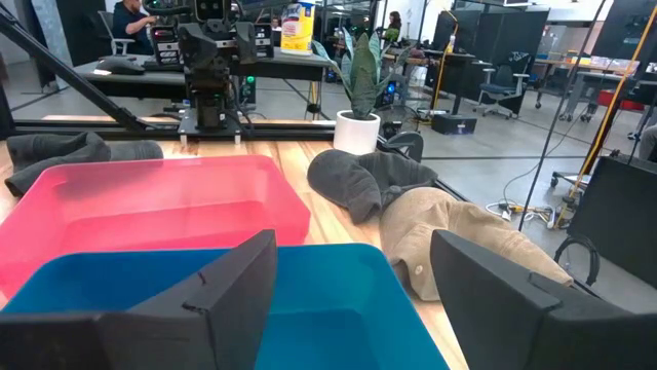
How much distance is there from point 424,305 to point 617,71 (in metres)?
3.195

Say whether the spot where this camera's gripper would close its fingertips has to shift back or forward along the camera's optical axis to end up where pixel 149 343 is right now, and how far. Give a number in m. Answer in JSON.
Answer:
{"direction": "back", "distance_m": 0.068}

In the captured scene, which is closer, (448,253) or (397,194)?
(448,253)

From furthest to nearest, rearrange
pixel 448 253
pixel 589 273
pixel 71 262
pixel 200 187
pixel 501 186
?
pixel 501 186, pixel 589 273, pixel 200 187, pixel 71 262, pixel 448 253

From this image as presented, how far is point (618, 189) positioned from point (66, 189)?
8.482 ft

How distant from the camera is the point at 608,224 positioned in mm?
2035

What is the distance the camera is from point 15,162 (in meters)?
0.499

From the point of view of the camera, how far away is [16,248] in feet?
0.972

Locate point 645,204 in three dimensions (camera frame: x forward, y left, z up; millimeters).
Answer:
(1862, -1804, -93)

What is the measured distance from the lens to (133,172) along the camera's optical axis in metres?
0.423

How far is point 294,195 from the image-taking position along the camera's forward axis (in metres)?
0.366

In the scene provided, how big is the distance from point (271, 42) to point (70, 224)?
393 millimetres

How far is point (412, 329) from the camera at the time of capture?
0.234 metres

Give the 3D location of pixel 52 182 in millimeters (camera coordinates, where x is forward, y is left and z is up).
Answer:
(368, 305, 6)

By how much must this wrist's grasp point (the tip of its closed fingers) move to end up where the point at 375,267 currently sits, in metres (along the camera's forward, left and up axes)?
(0.183, -0.033, -0.052)

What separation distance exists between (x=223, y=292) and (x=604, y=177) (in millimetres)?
2612

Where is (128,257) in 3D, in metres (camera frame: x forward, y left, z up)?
(0.253, 0.151, -0.054)

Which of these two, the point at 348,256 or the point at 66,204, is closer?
the point at 348,256

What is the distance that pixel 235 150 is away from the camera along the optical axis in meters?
0.670

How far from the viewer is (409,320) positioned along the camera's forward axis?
24.0 centimetres

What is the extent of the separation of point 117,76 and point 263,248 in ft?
3.570

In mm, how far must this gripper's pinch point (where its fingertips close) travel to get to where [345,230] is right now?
334

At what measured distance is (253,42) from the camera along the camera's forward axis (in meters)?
0.517

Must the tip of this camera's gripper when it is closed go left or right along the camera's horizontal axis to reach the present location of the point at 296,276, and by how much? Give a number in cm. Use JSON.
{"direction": "left", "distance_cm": 3.7}

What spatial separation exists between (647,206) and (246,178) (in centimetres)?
236.7

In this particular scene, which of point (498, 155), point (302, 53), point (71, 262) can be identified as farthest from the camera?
point (498, 155)

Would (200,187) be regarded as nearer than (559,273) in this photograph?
No
